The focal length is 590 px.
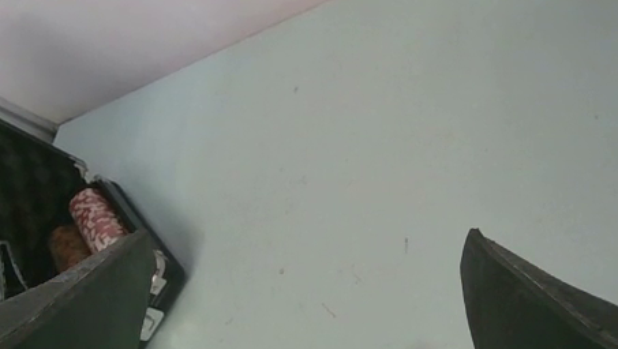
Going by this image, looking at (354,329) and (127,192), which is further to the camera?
(127,192)

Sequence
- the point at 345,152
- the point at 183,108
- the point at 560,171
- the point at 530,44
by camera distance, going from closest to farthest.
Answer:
the point at 560,171, the point at 530,44, the point at 345,152, the point at 183,108

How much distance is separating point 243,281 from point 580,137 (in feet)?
0.84

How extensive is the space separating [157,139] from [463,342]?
42.7 cm

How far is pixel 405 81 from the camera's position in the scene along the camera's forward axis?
16.43 inches

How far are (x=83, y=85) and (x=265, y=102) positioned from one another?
0.34 meters

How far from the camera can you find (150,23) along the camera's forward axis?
61.4 cm

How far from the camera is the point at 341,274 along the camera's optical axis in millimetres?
384

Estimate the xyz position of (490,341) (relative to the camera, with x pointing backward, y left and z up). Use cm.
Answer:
(-12.6, -3.9, -3.6)

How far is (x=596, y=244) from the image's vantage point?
283 millimetres

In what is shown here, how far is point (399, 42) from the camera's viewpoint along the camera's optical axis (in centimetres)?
43.8

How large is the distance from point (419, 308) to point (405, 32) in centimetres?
21.1

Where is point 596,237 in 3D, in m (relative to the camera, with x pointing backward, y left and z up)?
(-0.284, -0.140, -0.031)

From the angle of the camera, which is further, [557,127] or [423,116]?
[423,116]

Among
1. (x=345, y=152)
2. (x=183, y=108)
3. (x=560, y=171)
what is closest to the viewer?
(x=560, y=171)

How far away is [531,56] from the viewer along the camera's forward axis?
0.35 m

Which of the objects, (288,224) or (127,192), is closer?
(288,224)

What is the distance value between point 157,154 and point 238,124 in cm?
12.6

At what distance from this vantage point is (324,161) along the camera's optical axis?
441mm

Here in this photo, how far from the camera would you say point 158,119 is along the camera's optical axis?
2.151 ft

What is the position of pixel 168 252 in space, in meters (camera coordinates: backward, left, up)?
(-0.506, 0.121, -0.068)

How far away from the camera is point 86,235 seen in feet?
1.82

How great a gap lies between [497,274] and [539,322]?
23 mm
